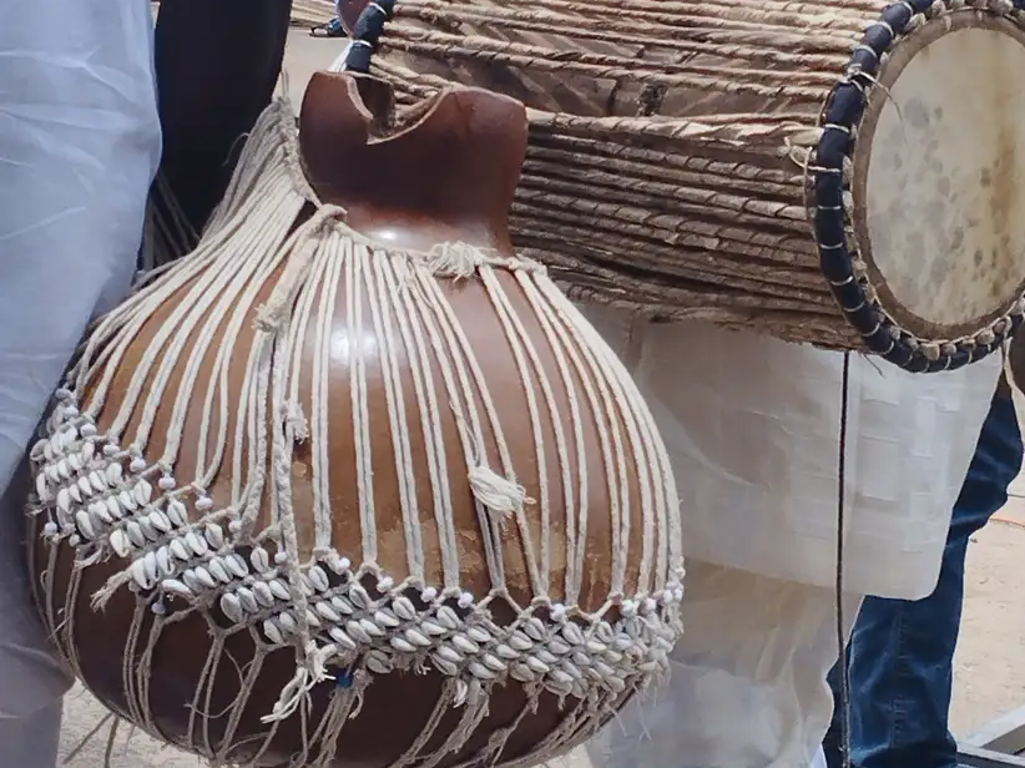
- the beaded net on gourd at pixel 301,528 distance from viewpoint: 1.49 m
- the talking drum at pixel 756,131 → the beaded net on gourd at pixel 301,528 length: 0.37 m
- viewer distance to the spot at 449,748: 1.53 m
- closest to lens, the spot at 363,195 or the spot at 728,494: the spot at 363,195
- est. distance the spot at 449,748 to the spot at 728,494: 0.43 m
- sensor-to-talking drum at pixel 756,131 distance: 1.69 m
- the spot at 86,272 distance from viewpoint: 1.55 m
